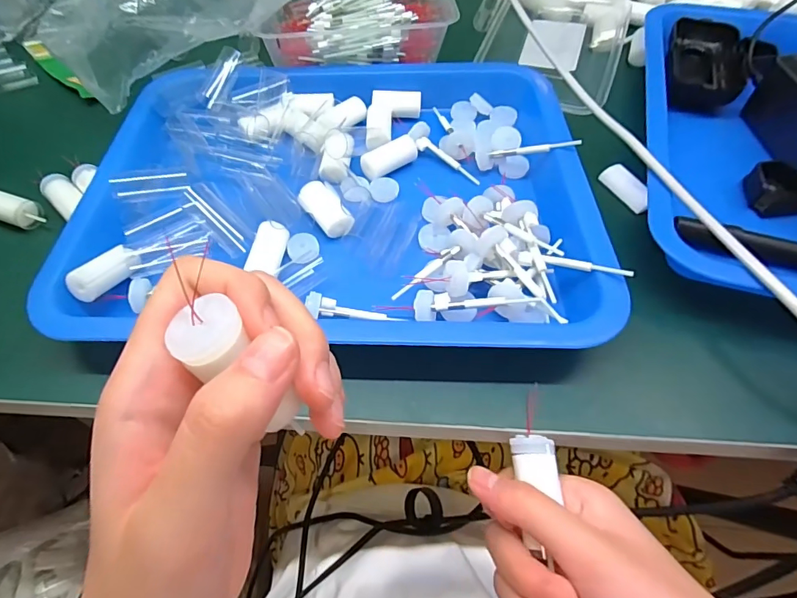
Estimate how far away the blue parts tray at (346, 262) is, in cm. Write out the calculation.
Edge pixels: (30, 284), (631, 296)
True size ≈ 42.0 cm
Size in the image = sqrt((631 - 30)^2 + (296 - 284)^2) = 601 px
Focal length ≈ 460 px
Distance = focal length * true size / size in the image = 460 * 42.0 / 601 = 32.1 cm
